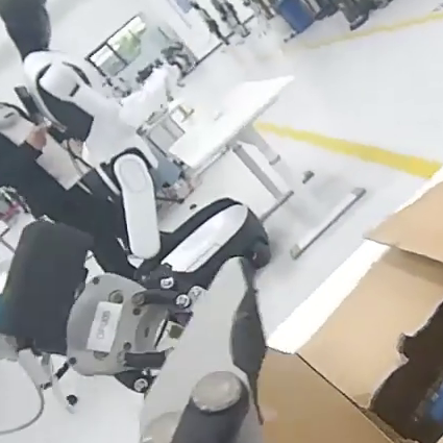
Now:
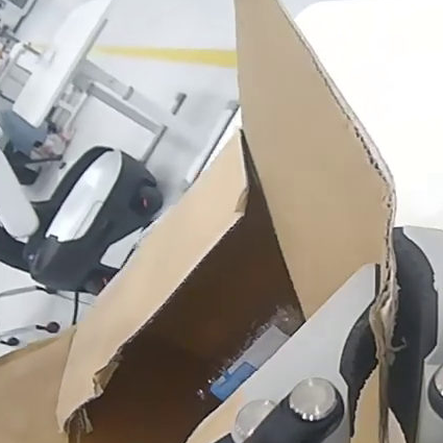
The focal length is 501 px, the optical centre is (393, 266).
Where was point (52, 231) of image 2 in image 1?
[168, 260]
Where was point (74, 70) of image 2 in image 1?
[240, 129]
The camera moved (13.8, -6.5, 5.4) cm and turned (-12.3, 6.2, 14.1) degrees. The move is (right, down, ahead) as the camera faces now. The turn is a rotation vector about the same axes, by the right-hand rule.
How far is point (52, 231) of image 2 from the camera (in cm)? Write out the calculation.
In image 1: (168, 260)
Lens distortion: too large to triangulate
Depth: about 204.8 cm
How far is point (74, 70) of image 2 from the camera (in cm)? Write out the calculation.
In image 1: (240, 129)
Lens distortion: too large to triangulate
Depth: about 174.3 cm
